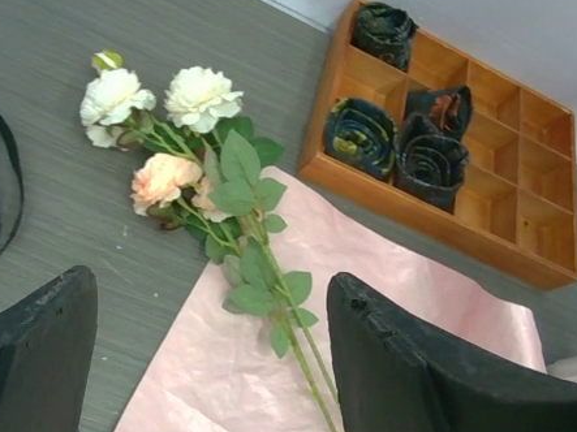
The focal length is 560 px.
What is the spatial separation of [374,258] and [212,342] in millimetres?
210

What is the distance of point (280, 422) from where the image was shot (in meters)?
0.51

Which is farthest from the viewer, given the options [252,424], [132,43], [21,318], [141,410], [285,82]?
[285,82]

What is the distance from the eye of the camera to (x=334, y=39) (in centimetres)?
71.5

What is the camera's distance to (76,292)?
123 mm

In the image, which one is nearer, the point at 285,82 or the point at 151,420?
the point at 151,420

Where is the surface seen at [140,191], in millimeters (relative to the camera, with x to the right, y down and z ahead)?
(-135, -22, 499)

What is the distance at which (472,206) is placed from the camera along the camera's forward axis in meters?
0.72

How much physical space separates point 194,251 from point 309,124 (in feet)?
0.72

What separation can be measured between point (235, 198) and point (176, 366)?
15.6 centimetres

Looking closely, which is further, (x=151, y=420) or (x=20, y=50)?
(x=20, y=50)

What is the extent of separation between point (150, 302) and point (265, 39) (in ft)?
1.19

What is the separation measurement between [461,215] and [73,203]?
45.1cm

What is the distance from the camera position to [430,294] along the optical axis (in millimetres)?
622

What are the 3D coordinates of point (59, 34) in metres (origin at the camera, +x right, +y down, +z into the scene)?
(-0.240, -0.191, 0.564)

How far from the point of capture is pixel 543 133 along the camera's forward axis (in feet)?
2.68

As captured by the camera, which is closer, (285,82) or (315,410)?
(315,410)

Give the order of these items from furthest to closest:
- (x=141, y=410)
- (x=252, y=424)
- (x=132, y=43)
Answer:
(x=132, y=43) > (x=252, y=424) > (x=141, y=410)

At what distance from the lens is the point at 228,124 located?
542mm

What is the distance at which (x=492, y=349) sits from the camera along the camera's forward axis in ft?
1.77

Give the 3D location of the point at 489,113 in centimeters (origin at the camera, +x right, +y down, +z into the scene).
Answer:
(26.7, -13.8, 79.8)

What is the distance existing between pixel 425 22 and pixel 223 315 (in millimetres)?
460

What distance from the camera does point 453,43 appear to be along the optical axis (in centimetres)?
75.2
